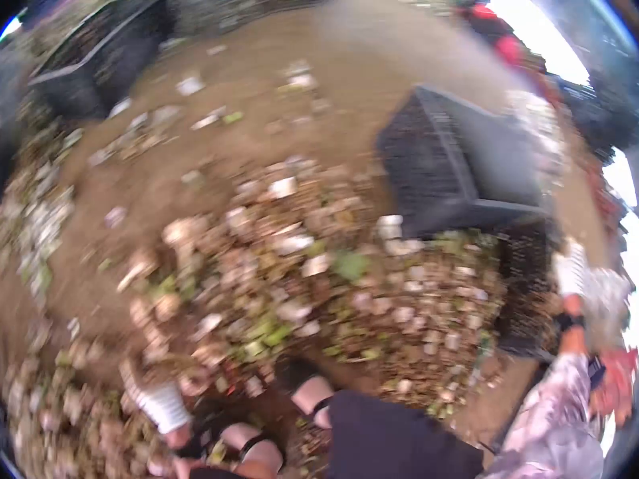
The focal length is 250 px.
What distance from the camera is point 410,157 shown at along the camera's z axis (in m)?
0.488

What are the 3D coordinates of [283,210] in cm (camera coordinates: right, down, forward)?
(-6.7, -5.5, 45.7)

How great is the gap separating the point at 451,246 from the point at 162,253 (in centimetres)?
63.4

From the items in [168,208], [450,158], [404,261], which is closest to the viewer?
[450,158]

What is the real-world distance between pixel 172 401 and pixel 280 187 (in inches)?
16.19

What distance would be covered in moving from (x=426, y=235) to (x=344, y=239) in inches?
8.32

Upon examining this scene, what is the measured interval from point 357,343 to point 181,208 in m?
0.467

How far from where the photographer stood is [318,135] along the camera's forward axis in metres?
0.551

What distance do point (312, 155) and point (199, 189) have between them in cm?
25.9

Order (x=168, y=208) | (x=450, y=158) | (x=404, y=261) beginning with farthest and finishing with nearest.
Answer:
(x=404, y=261) → (x=168, y=208) → (x=450, y=158)

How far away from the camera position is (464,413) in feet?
1.766

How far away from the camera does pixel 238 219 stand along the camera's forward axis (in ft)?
1.447

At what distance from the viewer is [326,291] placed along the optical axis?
18.91 inches

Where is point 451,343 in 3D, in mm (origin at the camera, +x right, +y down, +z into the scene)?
(321, 246, 489)

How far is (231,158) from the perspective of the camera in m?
0.483

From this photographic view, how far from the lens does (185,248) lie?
0.405 meters

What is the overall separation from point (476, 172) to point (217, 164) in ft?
1.668

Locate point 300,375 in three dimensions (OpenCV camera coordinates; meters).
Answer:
(-0.036, 0.266, 0.428)

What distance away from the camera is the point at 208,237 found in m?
0.426

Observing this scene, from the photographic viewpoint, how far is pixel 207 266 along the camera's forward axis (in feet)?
1.401

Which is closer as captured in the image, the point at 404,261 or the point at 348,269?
the point at 348,269

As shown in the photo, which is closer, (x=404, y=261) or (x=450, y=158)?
(x=450, y=158)
